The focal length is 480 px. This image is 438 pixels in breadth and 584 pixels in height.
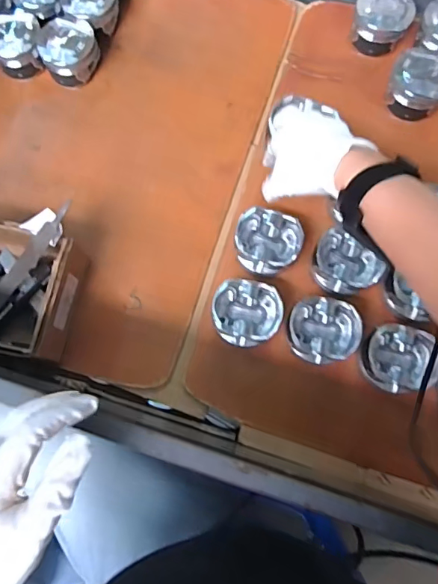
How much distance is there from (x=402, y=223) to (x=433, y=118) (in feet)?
1.314

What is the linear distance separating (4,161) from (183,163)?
27.2 cm

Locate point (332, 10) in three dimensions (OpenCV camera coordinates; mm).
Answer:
(175, -434, 725)

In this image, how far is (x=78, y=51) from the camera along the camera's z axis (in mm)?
681

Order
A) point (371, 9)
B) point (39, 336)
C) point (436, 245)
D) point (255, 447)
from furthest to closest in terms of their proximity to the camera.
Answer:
point (371, 9) > point (255, 447) > point (39, 336) > point (436, 245)

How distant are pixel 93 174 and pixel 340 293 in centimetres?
38.2

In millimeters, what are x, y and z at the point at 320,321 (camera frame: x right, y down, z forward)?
(130, 38, 621)

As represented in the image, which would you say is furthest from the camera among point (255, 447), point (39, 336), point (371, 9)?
point (371, 9)

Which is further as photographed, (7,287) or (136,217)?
(136,217)

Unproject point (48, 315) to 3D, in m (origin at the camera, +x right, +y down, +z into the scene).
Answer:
(-0.200, 0.028, 0.552)

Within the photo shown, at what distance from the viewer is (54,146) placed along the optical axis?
0.694 metres

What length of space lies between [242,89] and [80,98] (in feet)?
0.804

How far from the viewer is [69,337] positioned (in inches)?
24.54

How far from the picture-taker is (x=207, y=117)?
0.691m

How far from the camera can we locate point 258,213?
0.612m

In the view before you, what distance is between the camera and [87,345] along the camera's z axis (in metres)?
0.628

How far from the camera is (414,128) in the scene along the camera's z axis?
2.272 feet

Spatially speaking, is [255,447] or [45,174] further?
[45,174]

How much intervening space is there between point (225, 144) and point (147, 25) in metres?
0.246

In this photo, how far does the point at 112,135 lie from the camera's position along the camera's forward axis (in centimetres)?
68.5

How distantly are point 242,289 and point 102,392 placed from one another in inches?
8.94

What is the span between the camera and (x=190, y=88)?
0.698 meters

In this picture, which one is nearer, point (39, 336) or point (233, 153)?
point (39, 336)
